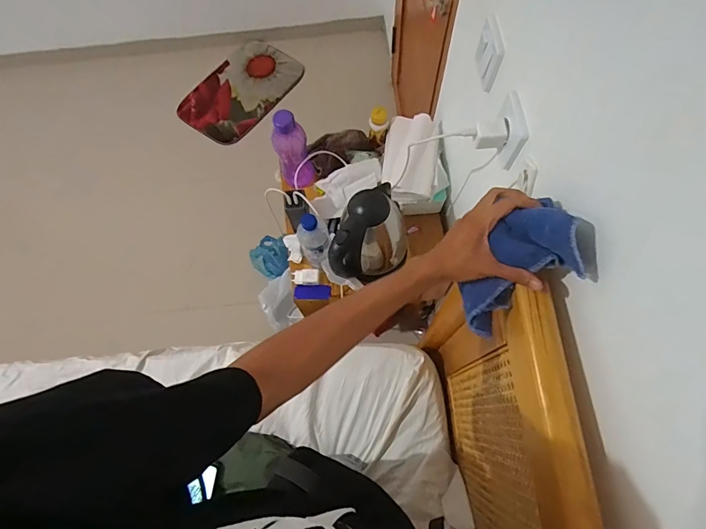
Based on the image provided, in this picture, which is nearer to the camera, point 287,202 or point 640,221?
point 640,221

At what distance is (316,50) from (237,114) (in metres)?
0.54

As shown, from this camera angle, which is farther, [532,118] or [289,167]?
[289,167]

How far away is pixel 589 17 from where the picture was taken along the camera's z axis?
1.775 feet

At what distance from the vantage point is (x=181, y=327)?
6.303 feet

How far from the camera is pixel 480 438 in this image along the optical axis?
69.9 cm

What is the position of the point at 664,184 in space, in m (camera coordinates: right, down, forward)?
(0.389, -0.099, 0.500)

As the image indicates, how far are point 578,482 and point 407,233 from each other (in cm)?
69.5

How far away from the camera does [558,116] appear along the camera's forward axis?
584 mm

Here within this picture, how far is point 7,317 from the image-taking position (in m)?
0.63

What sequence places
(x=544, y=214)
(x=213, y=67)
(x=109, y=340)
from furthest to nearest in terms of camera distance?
(x=213, y=67)
(x=109, y=340)
(x=544, y=214)

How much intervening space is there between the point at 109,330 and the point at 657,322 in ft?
3.05

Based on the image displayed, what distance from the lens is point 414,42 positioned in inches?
61.29

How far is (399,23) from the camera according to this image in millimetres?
1593

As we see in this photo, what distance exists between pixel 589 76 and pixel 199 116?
1.81m

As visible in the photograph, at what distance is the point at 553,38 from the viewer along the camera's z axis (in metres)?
0.58

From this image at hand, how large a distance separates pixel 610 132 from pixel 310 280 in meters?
0.66

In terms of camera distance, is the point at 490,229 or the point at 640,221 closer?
the point at 490,229

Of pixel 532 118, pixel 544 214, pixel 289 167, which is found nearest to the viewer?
pixel 544 214

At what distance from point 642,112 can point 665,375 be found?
0.33m

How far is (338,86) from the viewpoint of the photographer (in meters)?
1.99

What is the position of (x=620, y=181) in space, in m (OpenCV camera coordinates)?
(0.356, -0.110, 0.534)

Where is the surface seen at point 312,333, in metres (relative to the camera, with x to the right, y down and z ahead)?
(-0.042, 0.071, 0.412)
